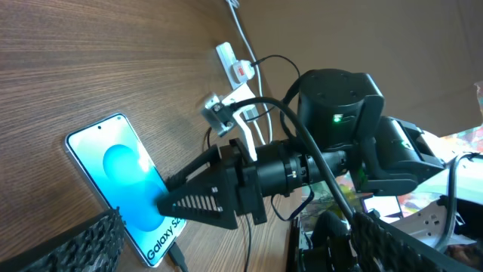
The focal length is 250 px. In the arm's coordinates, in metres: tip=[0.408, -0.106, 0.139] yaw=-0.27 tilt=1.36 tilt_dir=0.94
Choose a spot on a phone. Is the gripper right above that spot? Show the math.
Phone: pixel (106, 151)
Going straight down, the gripper lands at: (29, 268)
Offset right in the picture ≈ 0.011 m
Offset up in the picture ≈ 0.099 m
Picture right, in the arm's axes = (cos(yaw), sin(yaw)) = (cos(-0.27), sin(-0.27)) = (0.964, -0.267)
Picture up, in the arm's axes = (-sin(yaw), cos(yaw)) = (0.267, 0.964)
Move = offset right * picture right + offset up * picture up = 0.011 * (0.964, -0.267) + 0.099 * (0.267, 0.964) = (0.037, 0.092) m
Goal = tip + move = (0.408, -0.106) + (0.037, 0.092) = (0.445, -0.014) m
Distance to move = sqrt(0.037^2 + 0.092^2) = 0.099 m
Lined up (within 0.02 m)? 0.099 >= 0.02, so no
